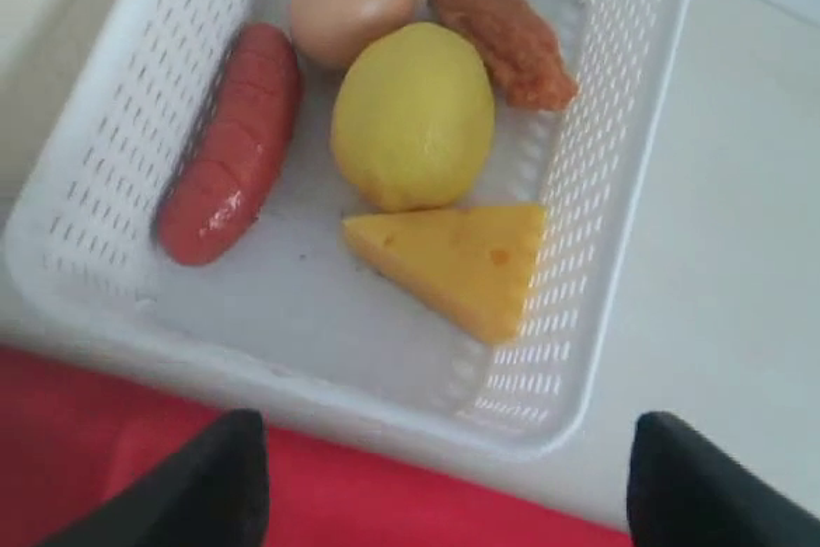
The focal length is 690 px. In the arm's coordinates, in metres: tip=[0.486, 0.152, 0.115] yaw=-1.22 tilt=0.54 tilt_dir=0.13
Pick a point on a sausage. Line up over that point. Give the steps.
Sausage: at (219, 194)
Going straight down, the gripper lands at: (421, 439)
Offset right in the image ≈ -0.063 m
Offset up in the image ≈ 0.076 m
Image right, in the arm's axes = (cos(yaw), sin(yaw)) = (cos(-1.22), sin(-1.22)) = (0.344, -0.939)
Image up, in the arm's axes = (-sin(yaw), cos(yaw)) = (0.939, 0.344)
Move = offset right × image right + offset up × image up = -0.063 × (0.344, -0.939) + 0.076 × (0.939, 0.344) = (0.050, 0.085) m
Goal = tip + move = (0.486, 0.152) + (0.050, 0.085) = (0.536, 0.237) m
Distance to move = √(0.050² + 0.085²) = 0.099 m
Lined up before the move (within 0.02 m)? 0.099 ≥ 0.02, so no
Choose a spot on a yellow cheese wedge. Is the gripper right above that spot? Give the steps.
Yellow cheese wedge: at (466, 261)
Going straight down, the gripper lands at: (421, 439)
Offset right in the image ≈ 0.021 m
Offset up in the image ≈ 0.055 m
Image right, in the arm's axes = (cos(yaw), sin(yaw)) = (cos(-1.22), sin(-1.22)) = (0.344, -0.939)
Image up, in the arm's axes = (-sin(yaw), cos(yaw)) = (0.939, 0.344)
Move = offset right × image right + offset up × image up = 0.021 × (0.344, -0.939) + 0.055 × (0.939, 0.344) = (0.059, -0.001) m
Goal = tip + move = (0.486, 0.152) + (0.059, -0.001) = (0.545, 0.151) m
Distance to move = √(0.059² + (-0.001)²) = 0.059 m
Lined up (within 0.02 m)? 0.059 ≥ 0.02, so no
